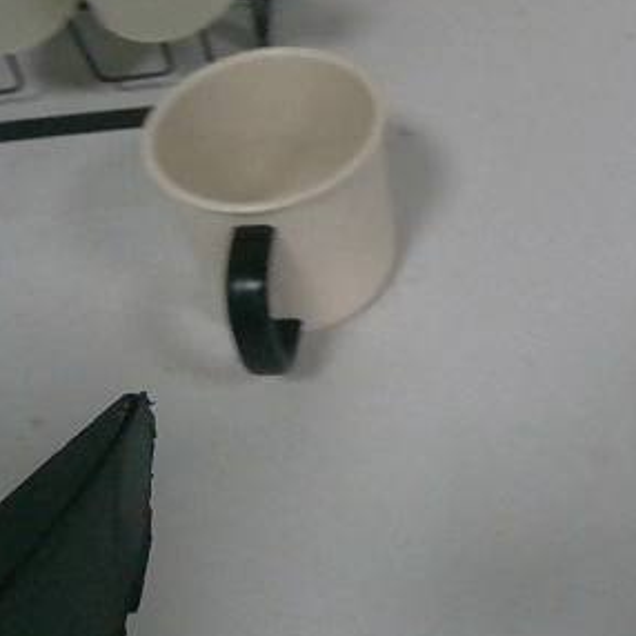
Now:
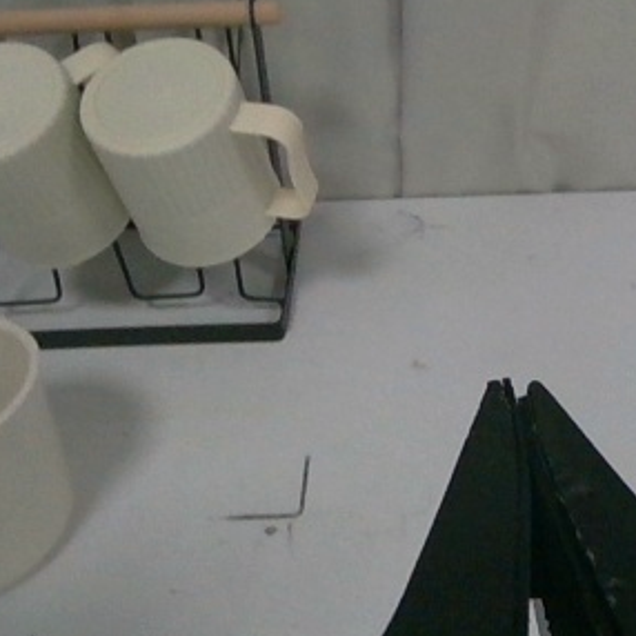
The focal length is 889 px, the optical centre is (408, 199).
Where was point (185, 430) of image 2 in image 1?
[165, 213]
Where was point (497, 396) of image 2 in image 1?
on the gripper
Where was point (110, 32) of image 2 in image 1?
out of view
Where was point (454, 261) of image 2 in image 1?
[438, 20]
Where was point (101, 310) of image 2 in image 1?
[67, 96]
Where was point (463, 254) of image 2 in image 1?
[447, 13]
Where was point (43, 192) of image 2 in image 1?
out of view
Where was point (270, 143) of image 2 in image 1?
out of view
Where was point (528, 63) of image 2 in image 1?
out of view
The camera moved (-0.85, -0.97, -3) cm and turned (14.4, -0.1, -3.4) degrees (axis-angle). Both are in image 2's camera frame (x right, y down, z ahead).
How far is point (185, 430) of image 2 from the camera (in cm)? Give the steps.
Match in image 1: (165, 213)
Lens distortion: small
Without the rotation = (165, 213) rotated by (-14.4, 0.1, 3.4) degrees = (151, 427)
Shift in x = 151 − 185 = -34 px
Pixels from centre = 151 − 408 = -257 px
Depth = (focal length × move right − pixels from centre × move ahead) / shift = (889 × (-0.85) − (-257) × (-3)) / (-34) = (-755.65 − 771) / (-34) = -1526.65 / (-34) = 44.9 cm
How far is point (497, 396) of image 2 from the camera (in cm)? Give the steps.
Match in image 1: it moves with the camera, so can't triangulate
Depth by eye ≈ 9.4 cm
